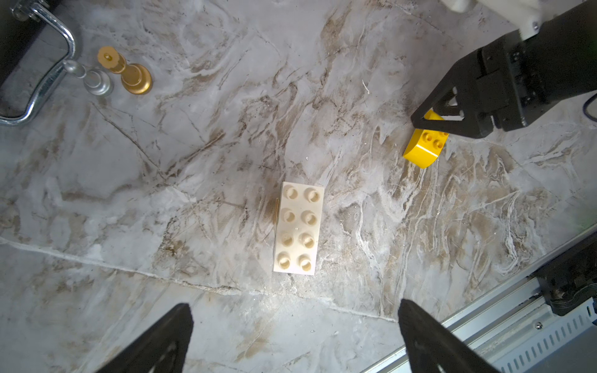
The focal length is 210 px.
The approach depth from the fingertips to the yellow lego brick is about 185 millimetres.
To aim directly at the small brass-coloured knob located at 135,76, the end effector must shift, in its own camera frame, up.
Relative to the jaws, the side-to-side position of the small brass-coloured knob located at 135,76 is 161 millimetres left.
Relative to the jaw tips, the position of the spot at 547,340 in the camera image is lower.
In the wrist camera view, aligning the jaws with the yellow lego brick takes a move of 158 millimetres right and 28 millimetres up.
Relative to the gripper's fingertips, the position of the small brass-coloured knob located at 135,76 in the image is higher.
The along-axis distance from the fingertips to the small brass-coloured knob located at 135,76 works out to 177 millimetres.
